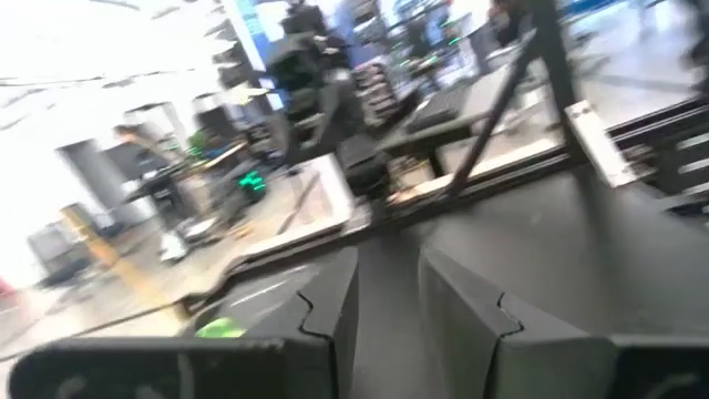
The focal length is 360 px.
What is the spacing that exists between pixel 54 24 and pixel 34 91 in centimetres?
79.9

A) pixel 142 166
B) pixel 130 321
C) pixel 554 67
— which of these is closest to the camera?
pixel 554 67

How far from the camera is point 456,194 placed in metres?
0.681

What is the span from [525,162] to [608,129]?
0.165 m

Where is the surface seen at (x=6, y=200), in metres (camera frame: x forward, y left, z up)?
(4.083, 4.037, 0.037)

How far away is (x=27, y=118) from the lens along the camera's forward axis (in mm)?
4089

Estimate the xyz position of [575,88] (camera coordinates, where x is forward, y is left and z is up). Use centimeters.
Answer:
(57.2, -35.1, 18.5)

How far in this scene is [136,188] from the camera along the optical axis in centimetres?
411.5

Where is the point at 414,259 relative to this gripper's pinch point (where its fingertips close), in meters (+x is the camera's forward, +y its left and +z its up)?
(0.456, -0.080, -0.070)

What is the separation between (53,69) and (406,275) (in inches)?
211.51

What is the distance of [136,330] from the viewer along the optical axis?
9.145ft

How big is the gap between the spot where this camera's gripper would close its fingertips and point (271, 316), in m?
0.051

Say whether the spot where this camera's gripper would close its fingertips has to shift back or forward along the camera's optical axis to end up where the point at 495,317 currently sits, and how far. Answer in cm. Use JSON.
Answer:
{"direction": "back", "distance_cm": 4.5}

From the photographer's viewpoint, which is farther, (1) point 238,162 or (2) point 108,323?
(1) point 238,162

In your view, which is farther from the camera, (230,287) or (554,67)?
(230,287)

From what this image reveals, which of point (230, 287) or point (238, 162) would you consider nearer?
point (230, 287)

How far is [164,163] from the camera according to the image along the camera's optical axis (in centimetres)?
420.4

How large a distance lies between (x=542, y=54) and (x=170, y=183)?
4.462m

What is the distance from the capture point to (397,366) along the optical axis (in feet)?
1.248

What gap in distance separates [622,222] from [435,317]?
18.80 inches

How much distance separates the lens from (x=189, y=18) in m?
4.603

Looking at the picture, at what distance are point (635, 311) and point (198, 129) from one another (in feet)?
17.036

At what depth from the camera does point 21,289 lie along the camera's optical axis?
13.893 feet

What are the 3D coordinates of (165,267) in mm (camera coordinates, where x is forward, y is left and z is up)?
(3954, 2127, -714)

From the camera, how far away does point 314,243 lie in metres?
0.740

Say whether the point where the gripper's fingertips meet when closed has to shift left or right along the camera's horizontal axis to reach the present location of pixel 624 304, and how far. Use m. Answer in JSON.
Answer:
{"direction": "right", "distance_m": 0.245}

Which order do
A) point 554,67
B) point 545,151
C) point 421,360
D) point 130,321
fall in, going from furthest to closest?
point 130,321, point 545,151, point 554,67, point 421,360
